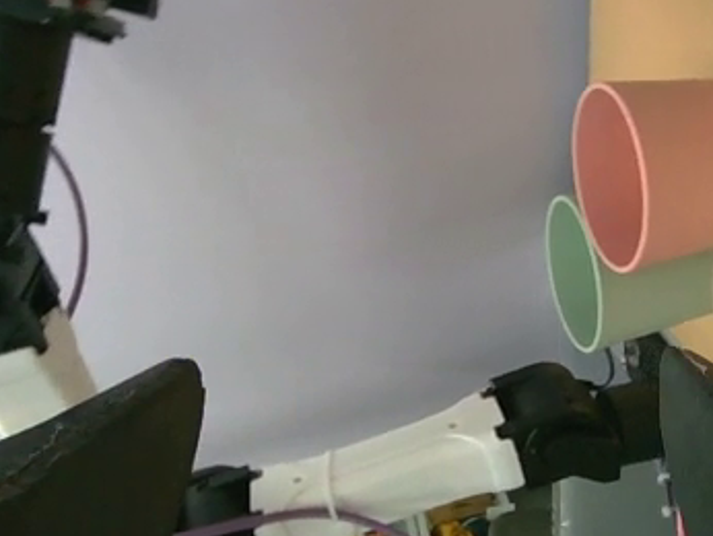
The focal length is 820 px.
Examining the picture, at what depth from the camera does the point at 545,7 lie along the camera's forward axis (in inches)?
28.21

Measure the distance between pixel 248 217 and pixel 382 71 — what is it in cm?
19.1

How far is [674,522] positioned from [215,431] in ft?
1.649

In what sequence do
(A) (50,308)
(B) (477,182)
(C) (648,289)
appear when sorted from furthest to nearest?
(B) (477,182)
(A) (50,308)
(C) (648,289)

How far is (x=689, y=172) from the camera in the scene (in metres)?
0.315

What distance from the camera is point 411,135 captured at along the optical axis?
771mm

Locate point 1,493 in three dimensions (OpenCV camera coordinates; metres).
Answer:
(-0.037, 0.024, 0.091)

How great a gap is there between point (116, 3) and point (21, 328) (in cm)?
19.8

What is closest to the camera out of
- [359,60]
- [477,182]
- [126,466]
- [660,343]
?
[126,466]

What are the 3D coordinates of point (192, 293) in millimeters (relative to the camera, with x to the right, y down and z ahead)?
(-161, 25, 839)

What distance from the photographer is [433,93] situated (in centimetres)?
75.0

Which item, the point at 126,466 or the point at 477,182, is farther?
the point at 477,182

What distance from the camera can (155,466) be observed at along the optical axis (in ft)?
0.426

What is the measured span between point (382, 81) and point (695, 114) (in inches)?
17.66

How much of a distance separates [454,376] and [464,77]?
0.357 metres

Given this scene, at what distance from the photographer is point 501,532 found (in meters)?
1.752

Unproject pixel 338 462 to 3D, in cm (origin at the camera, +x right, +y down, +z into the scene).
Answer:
(-1.2, 14.3, 60.7)

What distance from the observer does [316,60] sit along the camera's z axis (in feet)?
2.376

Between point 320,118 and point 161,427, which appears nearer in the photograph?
point 161,427

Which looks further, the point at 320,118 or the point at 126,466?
the point at 320,118

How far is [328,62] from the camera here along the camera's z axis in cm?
72.6

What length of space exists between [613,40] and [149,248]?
46.7cm

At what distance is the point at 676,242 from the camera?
331 millimetres
